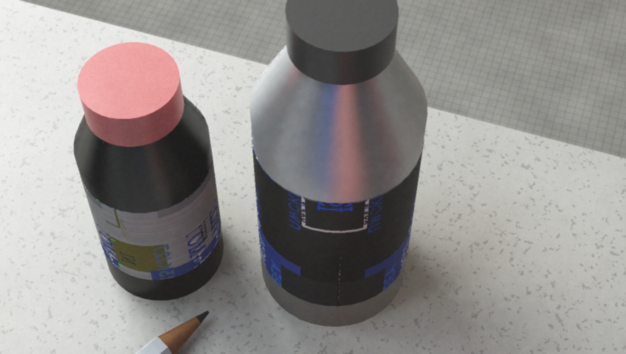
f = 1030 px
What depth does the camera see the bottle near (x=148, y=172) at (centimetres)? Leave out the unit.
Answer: 31.1
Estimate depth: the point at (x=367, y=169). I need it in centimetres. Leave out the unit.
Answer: 29.0
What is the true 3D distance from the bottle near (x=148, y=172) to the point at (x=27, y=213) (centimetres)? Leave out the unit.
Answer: 9.9
